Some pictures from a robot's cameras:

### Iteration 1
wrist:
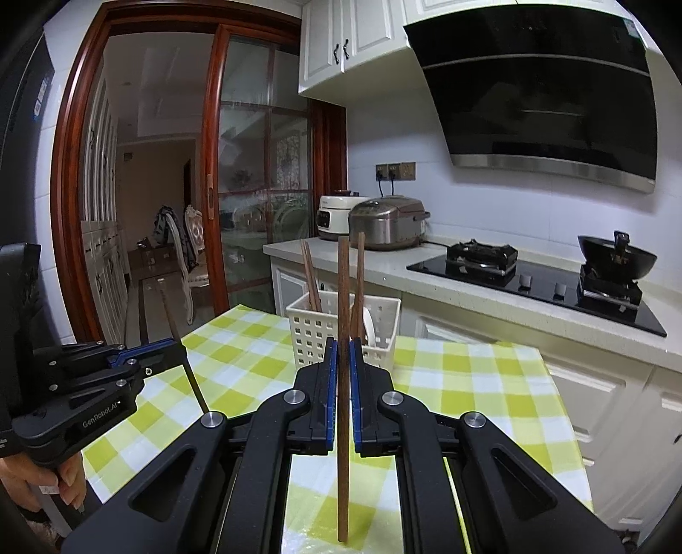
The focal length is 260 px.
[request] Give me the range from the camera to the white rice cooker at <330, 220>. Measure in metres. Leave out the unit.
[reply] 1.24

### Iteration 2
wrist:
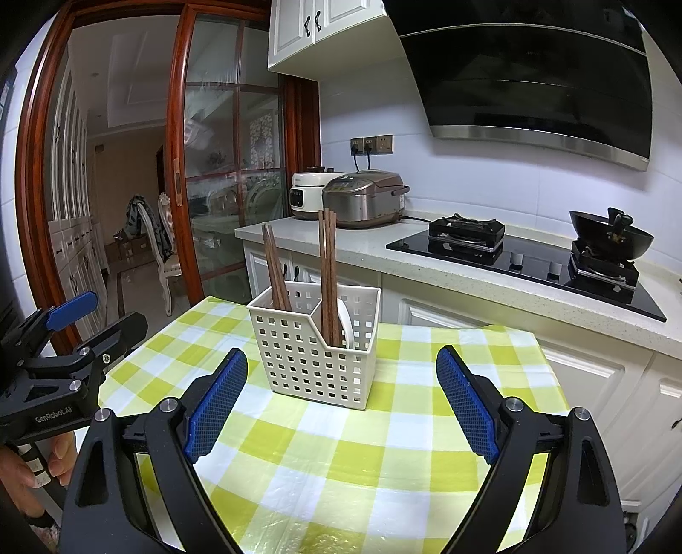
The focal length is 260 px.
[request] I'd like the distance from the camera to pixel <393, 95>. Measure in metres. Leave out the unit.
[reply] 1.01
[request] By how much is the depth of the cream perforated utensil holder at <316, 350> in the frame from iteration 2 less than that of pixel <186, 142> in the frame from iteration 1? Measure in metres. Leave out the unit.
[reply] 3.77
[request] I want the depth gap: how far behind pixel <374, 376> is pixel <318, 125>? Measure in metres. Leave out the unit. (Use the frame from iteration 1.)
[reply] 1.33
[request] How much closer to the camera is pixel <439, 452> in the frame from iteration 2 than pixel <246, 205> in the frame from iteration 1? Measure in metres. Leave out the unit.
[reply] 1.05
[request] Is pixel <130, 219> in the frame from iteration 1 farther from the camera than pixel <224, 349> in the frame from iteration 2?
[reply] Yep
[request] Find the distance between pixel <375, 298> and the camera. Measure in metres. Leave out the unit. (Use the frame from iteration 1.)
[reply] 0.40
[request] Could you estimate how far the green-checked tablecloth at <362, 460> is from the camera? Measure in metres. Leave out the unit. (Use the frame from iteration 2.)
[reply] 0.25
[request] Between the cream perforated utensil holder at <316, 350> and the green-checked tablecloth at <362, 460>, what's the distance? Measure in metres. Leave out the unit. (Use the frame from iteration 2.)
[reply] 0.15
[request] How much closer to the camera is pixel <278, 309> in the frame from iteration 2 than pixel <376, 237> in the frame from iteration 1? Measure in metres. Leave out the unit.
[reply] 0.65
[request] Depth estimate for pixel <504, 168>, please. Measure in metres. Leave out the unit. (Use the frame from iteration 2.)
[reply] 0.83
